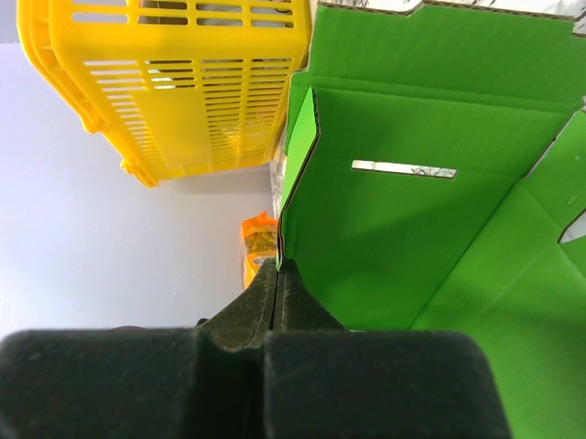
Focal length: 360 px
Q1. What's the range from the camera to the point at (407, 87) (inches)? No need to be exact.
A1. 4 in

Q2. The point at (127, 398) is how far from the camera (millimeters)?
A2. 31 mm

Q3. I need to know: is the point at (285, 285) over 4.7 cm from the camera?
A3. yes

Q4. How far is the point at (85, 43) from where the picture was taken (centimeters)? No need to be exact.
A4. 29 cm

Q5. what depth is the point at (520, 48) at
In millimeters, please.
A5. 94 mm

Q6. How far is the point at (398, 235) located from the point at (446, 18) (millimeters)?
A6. 79 mm

